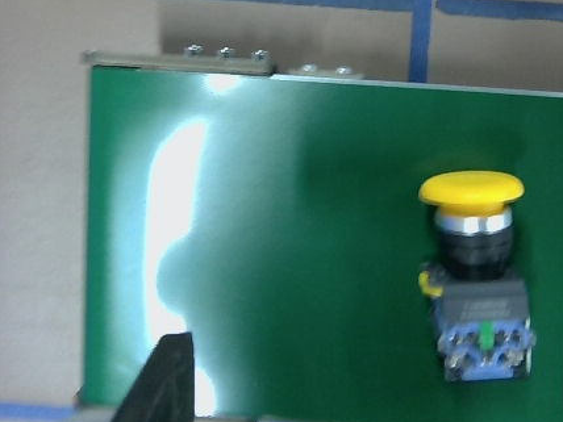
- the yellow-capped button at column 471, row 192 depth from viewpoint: 10 inches
